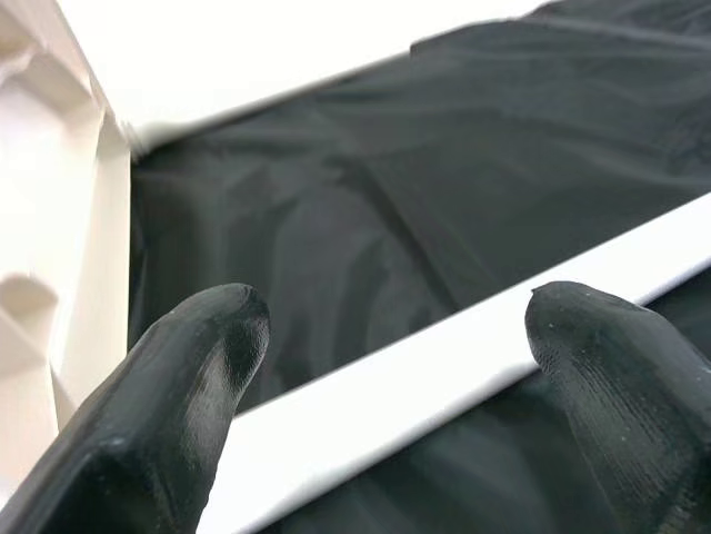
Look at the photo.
Quick one: the surface at <436, 296> or the surface at <597, 98>, which is farther out from the camera?
the surface at <597, 98>

Quick one: the surface at <588, 213> or the surface at <631, 136>, which is farther out from the camera?
the surface at <631, 136>

Compute the depth of the surface at <388, 215> in camera coordinates.
29.6cm

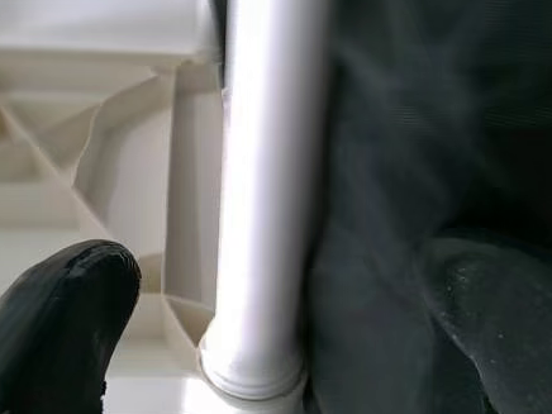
Quick one: the surface at <412, 258> or the surface at <508, 333>, which is farther out from the camera?
the surface at <412, 258>

Compute the depth of the surface at <337, 110> in camera coordinates.
12.4cm

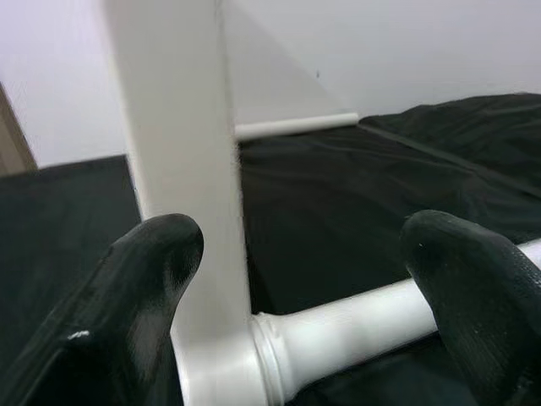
Quick one: the surface at <147, 129> or the surface at <366, 196>, which is farther out from the camera?
the surface at <366, 196>

Compute the depth of the surface at <464, 302> in camera coordinates.
7.3cm

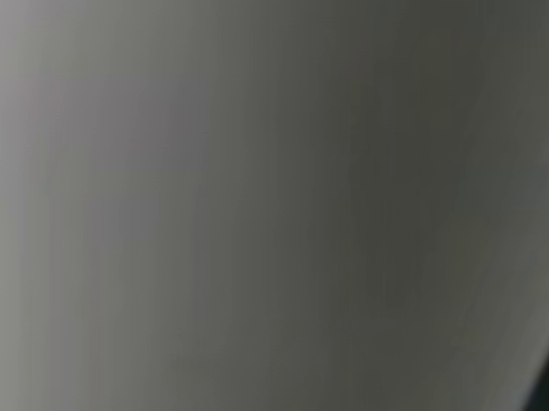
Compute the depth of the surface at <149, 127> in camera coordinates.
5.0cm

